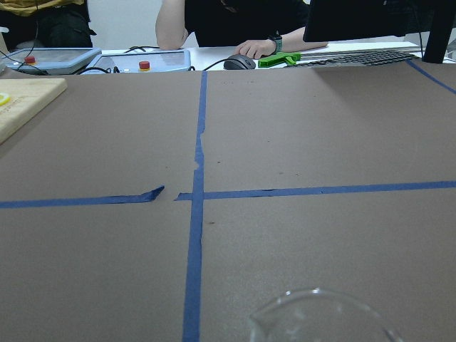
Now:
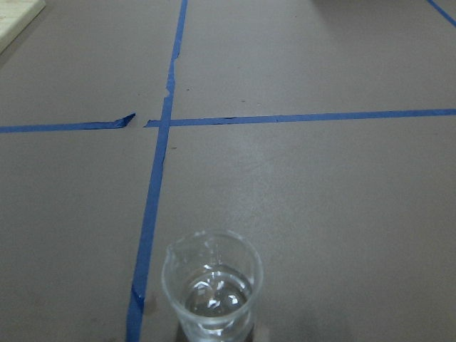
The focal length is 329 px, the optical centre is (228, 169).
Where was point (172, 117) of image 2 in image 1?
[205, 190]
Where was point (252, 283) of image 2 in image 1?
out of view
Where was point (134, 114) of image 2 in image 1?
[163, 187]
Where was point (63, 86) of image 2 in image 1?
[84, 160]
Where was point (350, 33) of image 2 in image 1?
[372, 110]
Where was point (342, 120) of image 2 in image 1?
[392, 191]
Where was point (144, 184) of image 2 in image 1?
[181, 265]
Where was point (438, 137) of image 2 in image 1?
out of view
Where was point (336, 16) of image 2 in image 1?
[354, 96]
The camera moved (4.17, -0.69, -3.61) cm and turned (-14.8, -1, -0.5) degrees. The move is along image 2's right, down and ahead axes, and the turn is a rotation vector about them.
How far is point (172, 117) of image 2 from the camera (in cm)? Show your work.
In image 1: (205, 190)
Lens distortion: small
Without the rotation = (205, 190) rotated by (14.8, 1, 0.5) degrees = (211, 104)
Disparity in x = 211 - 172 = 39 px
Pixels from centre = 211 - 228 = -17 px
Depth = (focal length · move right - pixels from centre · move ahead) / disparity = (329 · 4.17 - (-17) · (-3.61)) / 39 = (1371.93 - 61.37) / 39 = 1310.56 / 39 = 33.6 cm
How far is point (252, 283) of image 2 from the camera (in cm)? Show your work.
In image 1: out of view, so can't triangulate
Estimated depth ≈ 22.0 cm
